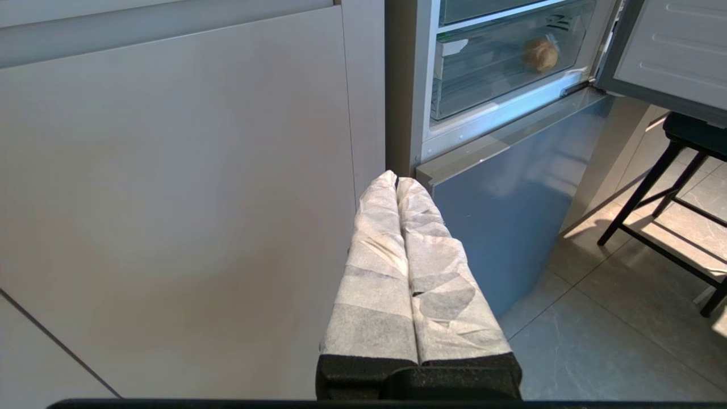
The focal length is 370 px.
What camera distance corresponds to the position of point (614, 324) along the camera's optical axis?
1.315m

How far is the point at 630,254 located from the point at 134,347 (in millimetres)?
1777

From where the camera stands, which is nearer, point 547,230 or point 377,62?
point 377,62

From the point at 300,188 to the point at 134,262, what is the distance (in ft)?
0.808

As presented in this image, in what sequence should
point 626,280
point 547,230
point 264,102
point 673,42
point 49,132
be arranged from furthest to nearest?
point 626,280 → point 547,230 → point 673,42 → point 264,102 → point 49,132

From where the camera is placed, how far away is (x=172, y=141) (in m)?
0.433

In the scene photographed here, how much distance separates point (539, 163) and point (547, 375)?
75.6 centimetres

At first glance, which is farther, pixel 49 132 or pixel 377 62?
pixel 377 62

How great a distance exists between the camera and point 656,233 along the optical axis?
1629 mm

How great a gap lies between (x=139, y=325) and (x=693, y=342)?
5.412 ft

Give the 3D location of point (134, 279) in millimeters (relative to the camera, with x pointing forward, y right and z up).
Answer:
(499, -306, -95)

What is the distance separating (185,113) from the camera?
16.76 inches

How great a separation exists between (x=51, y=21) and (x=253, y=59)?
18.2cm

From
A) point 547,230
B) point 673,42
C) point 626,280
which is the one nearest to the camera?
point 673,42

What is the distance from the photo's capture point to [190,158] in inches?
17.99

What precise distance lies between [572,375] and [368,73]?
1186 millimetres

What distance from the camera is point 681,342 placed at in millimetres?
1256

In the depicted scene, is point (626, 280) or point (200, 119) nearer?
point (200, 119)

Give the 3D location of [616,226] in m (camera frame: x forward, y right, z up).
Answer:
(1.508, 1.044, -0.072)

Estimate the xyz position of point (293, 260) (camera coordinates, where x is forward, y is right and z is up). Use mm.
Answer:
(664, -122, -92)

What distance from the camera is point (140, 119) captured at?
1.319 feet

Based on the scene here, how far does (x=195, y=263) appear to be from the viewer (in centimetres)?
54.3

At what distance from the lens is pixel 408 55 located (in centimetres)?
56.1
